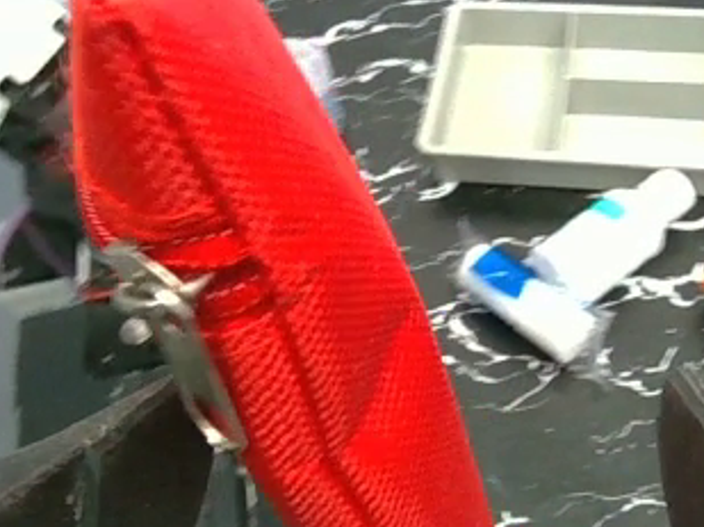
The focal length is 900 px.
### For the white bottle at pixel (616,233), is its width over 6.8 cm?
No.

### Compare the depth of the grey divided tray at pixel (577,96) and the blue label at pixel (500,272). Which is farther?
grey divided tray

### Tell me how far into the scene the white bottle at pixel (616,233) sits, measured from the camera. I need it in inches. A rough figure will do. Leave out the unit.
20

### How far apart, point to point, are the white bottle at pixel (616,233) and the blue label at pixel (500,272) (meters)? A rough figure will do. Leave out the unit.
0.07

